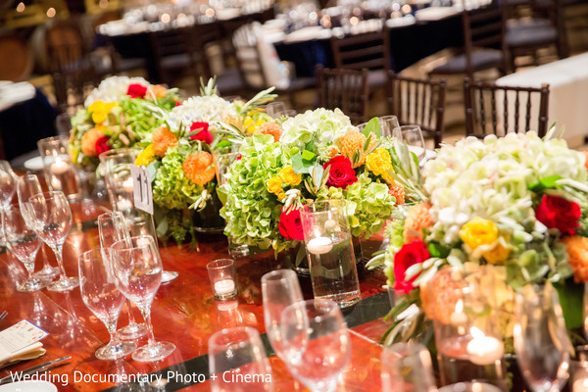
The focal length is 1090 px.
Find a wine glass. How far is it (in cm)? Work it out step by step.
Position in the image: (107, 240)
Edges: (108, 213), (133, 338)
Size in pixels = √((133 - 108)² + (338 - 213)²) = 127 px
Real size ≈ 25.5 cm
Distance from the camera = focal length · real size / size in pixels = 1090 · 25.5 / 127 = 218.9 cm
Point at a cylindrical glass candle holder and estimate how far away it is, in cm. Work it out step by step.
Position in the image: (330, 252)
Edges: (320, 201), (342, 307)
Size in pixels = √((342 - 320)² + (307 - 201)²) = 108 px
Real size ≈ 19.5 cm
Distance from the camera = focal length · real size / size in pixels = 1090 · 19.5 / 108 = 196.8 cm
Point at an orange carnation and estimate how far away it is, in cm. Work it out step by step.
Position in the image: (416, 221)
Edges: (408, 242), (425, 203)
Size in pixels = √((425 - 408)² + (242 - 203)²) = 43 px
Real size ≈ 6.8 cm
Distance from the camera = focal length · real size / size in pixels = 1090 · 6.8 / 43 = 172.4 cm
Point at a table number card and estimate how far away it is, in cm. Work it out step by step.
Position in the image: (142, 188)
Edges: (137, 166), (148, 213)
Size in pixels = √((148 - 137)² + (213 - 166)²) = 48 px
Real size ≈ 10.0 cm
Distance from the camera = focal length · real size / size in pixels = 1090 · 10.0 / 48 = 227.1 cm
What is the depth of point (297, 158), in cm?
207.6
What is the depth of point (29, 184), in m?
2.393
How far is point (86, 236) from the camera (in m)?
2.555
